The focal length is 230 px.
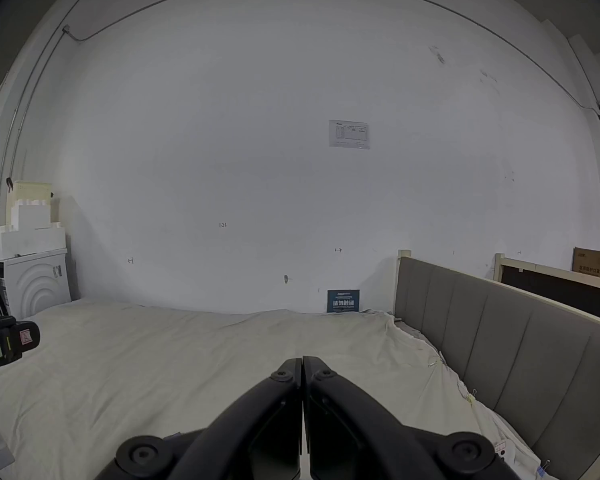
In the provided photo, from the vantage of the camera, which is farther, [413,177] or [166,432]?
[413,177]

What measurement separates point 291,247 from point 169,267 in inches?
28.02

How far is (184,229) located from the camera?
1163mm

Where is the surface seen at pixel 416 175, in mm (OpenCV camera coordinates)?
(660, -378, 1169)

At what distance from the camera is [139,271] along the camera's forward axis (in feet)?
3.823

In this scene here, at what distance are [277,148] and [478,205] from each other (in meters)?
1.299

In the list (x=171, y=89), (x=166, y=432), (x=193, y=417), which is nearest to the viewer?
(x=166, y=432)

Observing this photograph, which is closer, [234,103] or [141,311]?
[141,311]

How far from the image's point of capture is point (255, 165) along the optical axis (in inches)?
45.50

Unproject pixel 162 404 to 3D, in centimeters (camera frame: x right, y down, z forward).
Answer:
(-35.4, 40.3, 40.5)

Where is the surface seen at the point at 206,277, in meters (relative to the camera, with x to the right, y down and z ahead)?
(-0.517, 0.196, 1.173)

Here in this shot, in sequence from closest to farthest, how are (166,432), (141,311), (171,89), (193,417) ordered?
(166,432)
(193,417)
(141,311)
(171,89)

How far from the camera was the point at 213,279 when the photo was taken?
3.856 feet

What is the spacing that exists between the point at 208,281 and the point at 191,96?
1119 mm

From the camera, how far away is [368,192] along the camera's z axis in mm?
1171

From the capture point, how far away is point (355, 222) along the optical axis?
3.864 ft

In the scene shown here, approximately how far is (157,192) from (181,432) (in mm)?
1214

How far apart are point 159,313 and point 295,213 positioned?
0.902m

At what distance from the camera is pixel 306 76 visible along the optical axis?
1.129 meters

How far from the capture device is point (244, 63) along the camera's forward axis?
43.94 inches

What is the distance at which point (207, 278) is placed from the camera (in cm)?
117.4

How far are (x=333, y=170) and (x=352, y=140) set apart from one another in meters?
0.210

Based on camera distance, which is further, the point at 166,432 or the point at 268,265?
the point at 268,265
